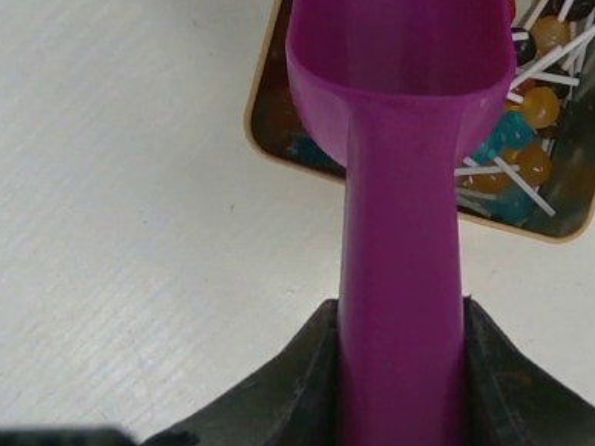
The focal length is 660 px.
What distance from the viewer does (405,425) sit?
108 millimetres

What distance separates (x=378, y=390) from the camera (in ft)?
0.365

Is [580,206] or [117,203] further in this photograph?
[117,203]

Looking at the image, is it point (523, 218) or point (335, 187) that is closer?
point (523, 218)

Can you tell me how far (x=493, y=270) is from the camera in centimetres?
26.0

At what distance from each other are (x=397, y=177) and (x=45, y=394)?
185mm

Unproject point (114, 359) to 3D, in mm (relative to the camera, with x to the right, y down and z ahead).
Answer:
(-67, 51, 259)

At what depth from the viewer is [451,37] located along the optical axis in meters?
0.161

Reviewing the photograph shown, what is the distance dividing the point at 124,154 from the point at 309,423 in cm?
17.9

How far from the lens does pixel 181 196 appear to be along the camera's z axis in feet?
0.818

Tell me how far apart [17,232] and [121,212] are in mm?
35

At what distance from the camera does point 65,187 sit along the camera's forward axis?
0.247 meters

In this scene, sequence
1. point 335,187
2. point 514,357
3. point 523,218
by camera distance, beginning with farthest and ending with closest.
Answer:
point 335,187 > point 523,218 > point 514,357

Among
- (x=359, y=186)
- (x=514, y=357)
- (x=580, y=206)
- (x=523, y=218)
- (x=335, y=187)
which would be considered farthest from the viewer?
(x=335, y=187)

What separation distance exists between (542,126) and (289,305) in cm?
11.6

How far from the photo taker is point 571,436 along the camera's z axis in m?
0.072

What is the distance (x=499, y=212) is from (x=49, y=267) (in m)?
0.162

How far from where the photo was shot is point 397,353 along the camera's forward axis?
0.114 metres

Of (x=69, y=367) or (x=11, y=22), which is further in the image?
(x=69, y=367)

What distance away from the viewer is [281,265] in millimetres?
256

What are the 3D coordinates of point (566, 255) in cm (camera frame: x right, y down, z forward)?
(11.1, 1.3, 26.1)

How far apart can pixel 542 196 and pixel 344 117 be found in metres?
0.115

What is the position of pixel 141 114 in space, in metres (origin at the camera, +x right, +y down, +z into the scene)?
(-0.053, -0.038, 0.244)
